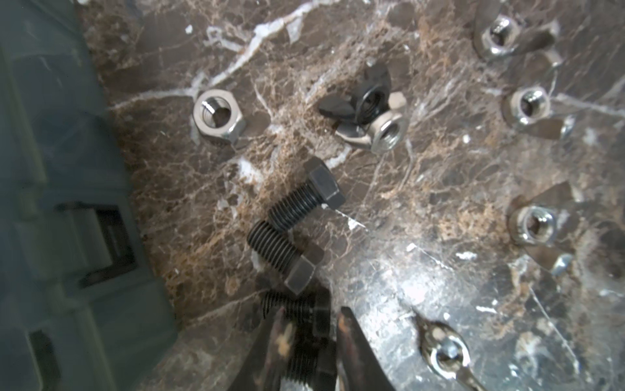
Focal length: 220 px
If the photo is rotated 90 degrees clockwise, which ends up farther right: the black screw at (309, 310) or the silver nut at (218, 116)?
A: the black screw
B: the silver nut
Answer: B
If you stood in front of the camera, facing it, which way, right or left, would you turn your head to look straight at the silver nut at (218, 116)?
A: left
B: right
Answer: B
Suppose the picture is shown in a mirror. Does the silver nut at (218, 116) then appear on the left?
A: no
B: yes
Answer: A
